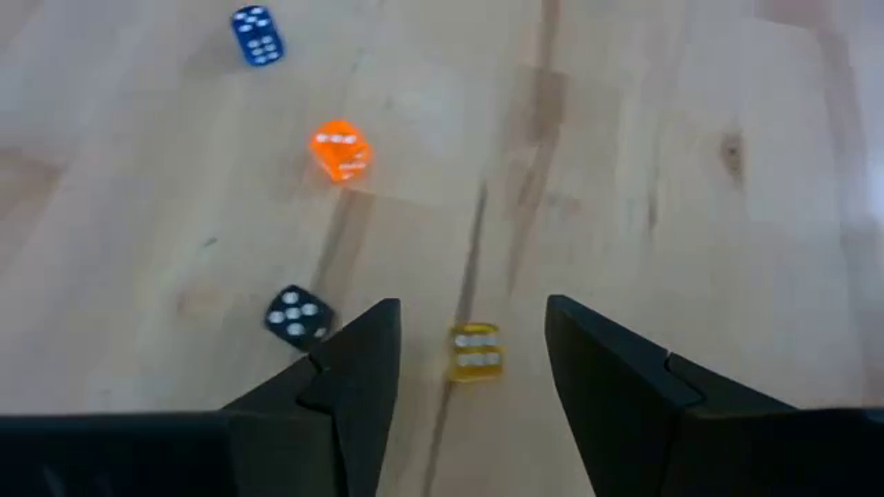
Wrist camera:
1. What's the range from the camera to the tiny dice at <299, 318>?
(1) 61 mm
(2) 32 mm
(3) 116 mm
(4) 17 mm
3
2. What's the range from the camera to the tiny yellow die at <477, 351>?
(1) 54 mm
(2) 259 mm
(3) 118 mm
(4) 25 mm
3
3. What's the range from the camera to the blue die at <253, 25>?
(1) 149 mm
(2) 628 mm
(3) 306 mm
1
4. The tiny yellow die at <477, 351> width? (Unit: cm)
1.3 cm
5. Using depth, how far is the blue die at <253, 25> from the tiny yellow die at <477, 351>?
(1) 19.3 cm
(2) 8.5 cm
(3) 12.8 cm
3
